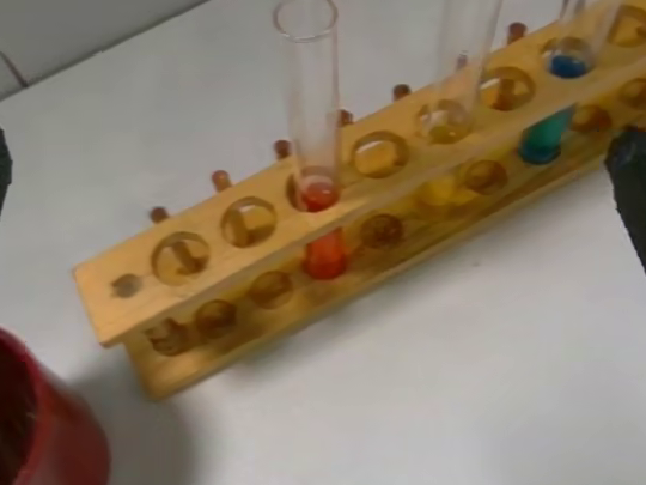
What's the depth of the spot at pixel column 425, row 164 in this frame? (Unit: mm)
=> 305 millimeters
I need to know: is the spot at pixel column 450, row 291 nearer the camera than the spot at pixel column 584, row 26 is? (yes/no)
=> no
Estimate the camera's range to the spot at pixel column 613, row 293. (Unit: mm)
=> 367 millimeters
Which sits further from the lens, the spot at pixel column 78, row 94 or the spot at pixel column 604, row 426?
=> the spot at pixel column 78, row 94
What's the distance from my viewpoint to the spot at pixel column 156, row 95? (Unit: mm)
=> 440 millimeters
Distance from the spot at pixel column 78, row 94 to the spot at pixel column 604, row 426? (Unit: mm)
=> 328 millimeters
